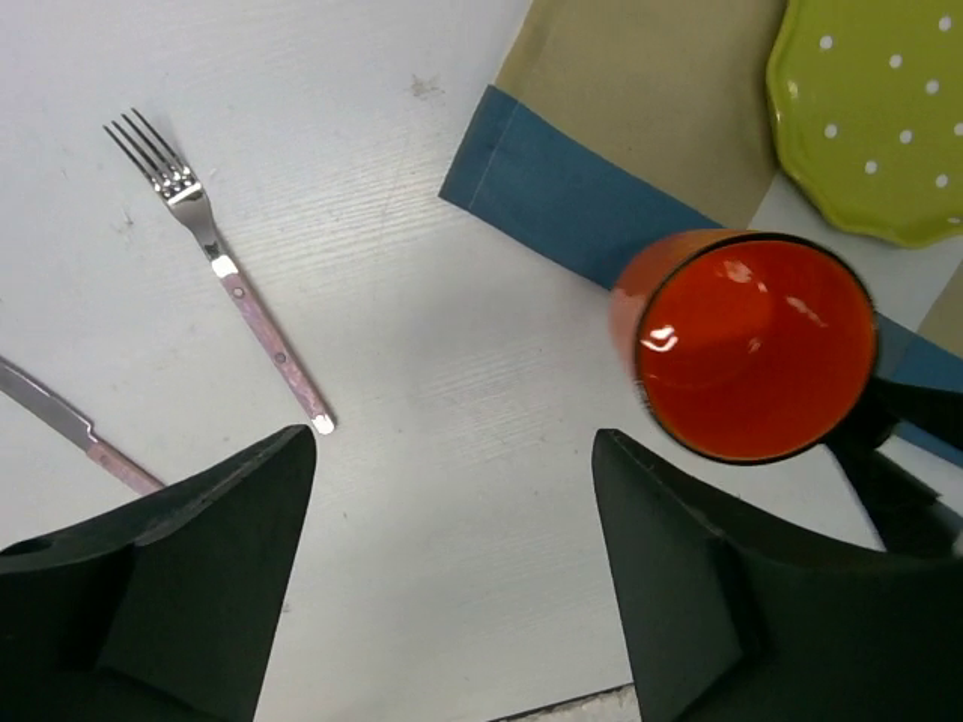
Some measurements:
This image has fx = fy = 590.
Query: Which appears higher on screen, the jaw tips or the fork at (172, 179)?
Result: the fork at (172, 179)
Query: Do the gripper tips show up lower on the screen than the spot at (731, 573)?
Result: no
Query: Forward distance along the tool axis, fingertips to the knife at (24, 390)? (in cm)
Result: 13.9
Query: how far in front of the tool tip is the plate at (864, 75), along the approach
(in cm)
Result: 26.7
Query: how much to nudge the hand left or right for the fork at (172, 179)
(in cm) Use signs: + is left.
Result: 17.3
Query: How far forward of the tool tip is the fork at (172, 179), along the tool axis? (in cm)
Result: 22.0
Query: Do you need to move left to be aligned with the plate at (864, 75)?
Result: no
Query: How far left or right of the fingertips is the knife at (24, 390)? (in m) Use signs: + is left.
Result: 0.278
